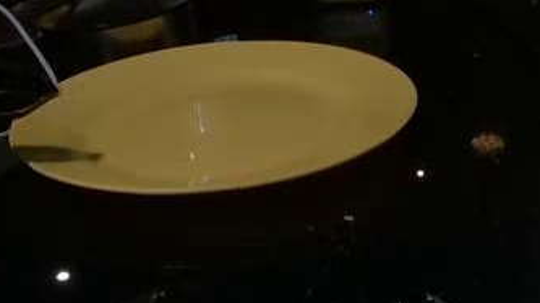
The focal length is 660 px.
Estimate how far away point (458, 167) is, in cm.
29.5
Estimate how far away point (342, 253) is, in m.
0.245
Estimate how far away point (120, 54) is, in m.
0.476
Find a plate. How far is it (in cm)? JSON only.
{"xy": [184, 102], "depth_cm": 38.7}
